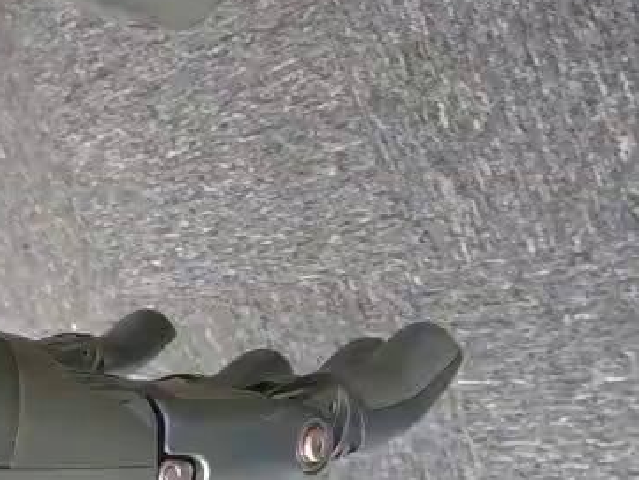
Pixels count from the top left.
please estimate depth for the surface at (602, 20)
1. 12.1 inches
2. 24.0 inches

2

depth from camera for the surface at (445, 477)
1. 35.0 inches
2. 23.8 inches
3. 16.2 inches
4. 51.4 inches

1

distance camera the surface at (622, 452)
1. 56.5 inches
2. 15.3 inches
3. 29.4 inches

3

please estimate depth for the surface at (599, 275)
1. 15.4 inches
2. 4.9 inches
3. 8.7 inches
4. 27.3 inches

4

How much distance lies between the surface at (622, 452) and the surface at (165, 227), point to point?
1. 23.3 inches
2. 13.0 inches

1

